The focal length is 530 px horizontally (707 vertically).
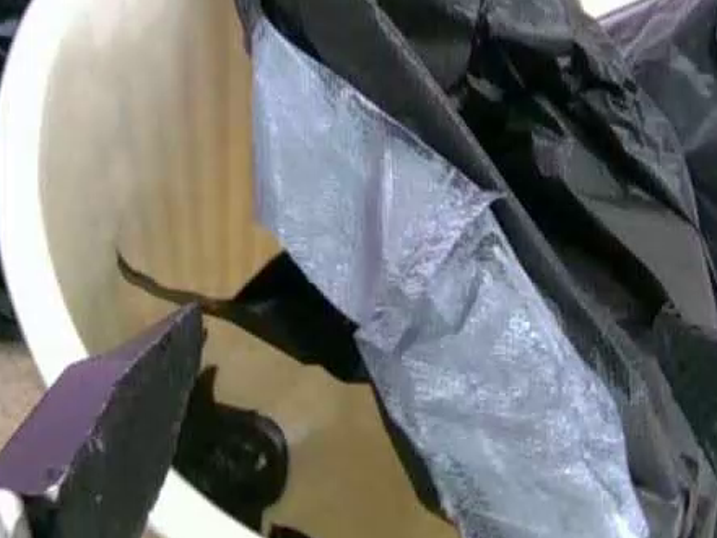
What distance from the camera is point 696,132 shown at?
38.2cm

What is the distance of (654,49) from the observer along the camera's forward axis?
400mm

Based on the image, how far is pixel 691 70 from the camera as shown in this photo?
385 mm

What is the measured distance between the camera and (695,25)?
0.384m

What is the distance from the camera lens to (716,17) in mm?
374

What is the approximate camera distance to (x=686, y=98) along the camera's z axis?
1.266 feet

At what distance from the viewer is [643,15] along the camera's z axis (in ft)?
1.348
